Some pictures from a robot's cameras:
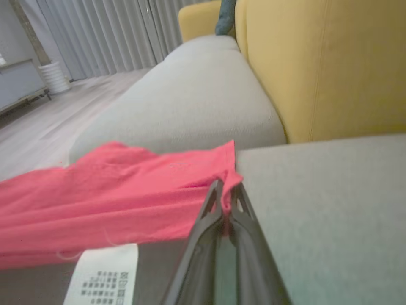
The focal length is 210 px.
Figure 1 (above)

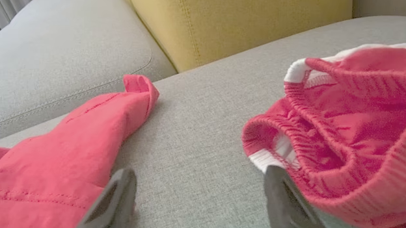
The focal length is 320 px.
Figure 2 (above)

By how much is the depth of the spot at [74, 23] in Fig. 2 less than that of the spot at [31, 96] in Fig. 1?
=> 166.4 cm
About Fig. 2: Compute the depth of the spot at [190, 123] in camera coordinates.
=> 27.2 cm
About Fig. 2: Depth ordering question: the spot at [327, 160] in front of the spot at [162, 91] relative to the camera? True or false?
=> true
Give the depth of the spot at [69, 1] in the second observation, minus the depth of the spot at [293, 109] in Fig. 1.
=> 88.2 cm
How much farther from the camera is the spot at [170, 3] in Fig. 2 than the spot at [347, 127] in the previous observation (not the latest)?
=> 14.1 cm
